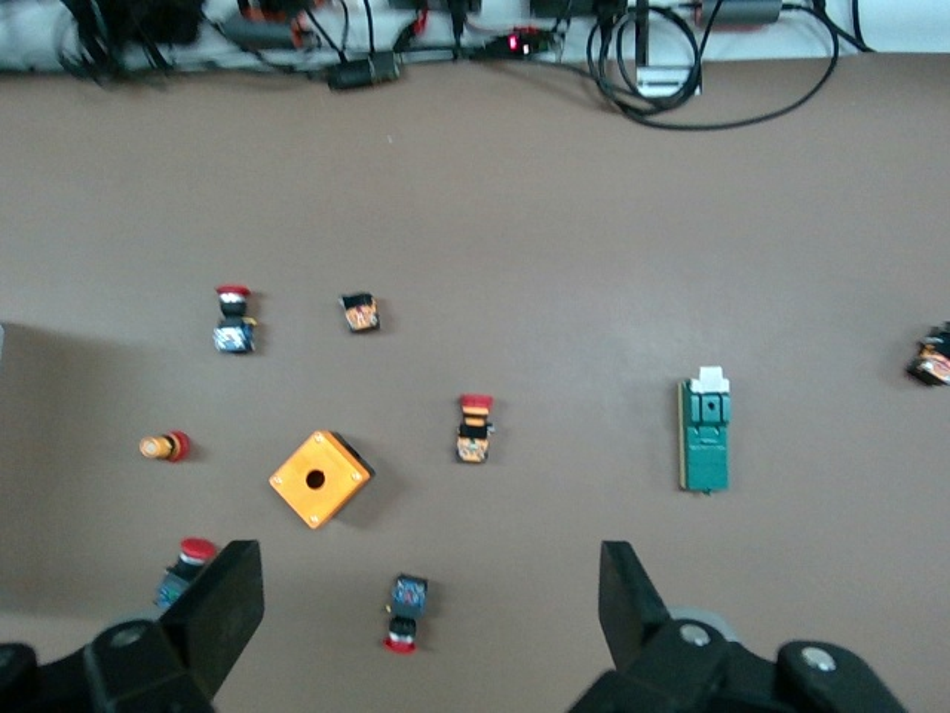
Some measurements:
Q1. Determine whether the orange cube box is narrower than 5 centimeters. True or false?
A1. false

